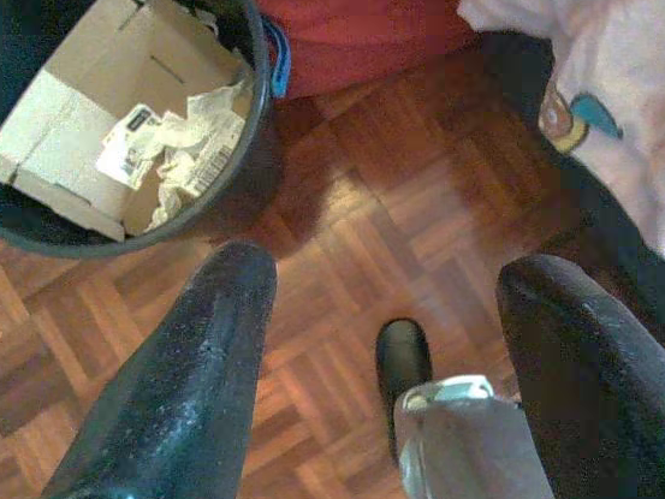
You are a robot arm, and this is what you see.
Give me the direct distance from the spot at 575,231 to the spot at 230,259. Give it in centimeters.
63.6 centimetres or so.
between the spot at 178,17 and the spot at 143,272 which is further from camera
I'd go with the spot at 143,272.
Could you estimate how far the spot at 230,259 is from the camera, in centimeters?
I'd estimate 9.0 centimetres.
Depth to the spot at 308,162, please. Give it in centimeters.
Its depth is about 66.2 centimetres.
